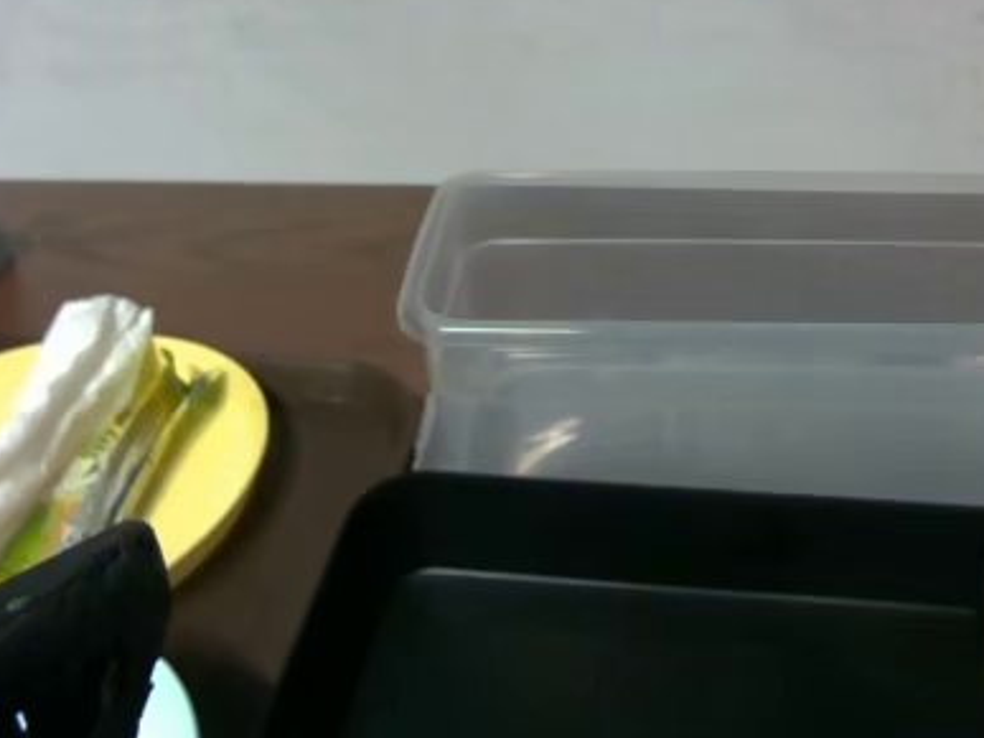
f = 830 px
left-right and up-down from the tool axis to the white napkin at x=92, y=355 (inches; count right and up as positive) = -8.2, -4.0
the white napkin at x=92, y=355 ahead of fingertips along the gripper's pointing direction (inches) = 9.6
